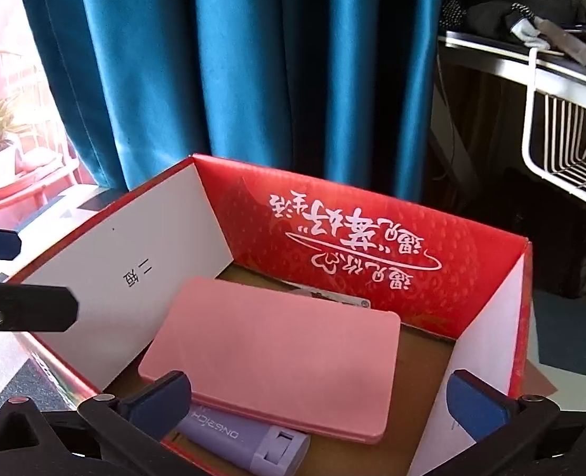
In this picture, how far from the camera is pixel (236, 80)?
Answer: 39.8 cm or so.
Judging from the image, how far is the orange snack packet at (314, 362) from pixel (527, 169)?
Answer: I can't answer that: there isn't an orange snack packet in the photo.
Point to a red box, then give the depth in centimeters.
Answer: (354, 239), 32.3 cm
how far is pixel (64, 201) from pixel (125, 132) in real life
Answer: Around 22.1 cm, point to point.
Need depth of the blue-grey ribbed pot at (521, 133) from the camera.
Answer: I'd need a view that shows the blue-grey ribbed pot, and this one doesn't.
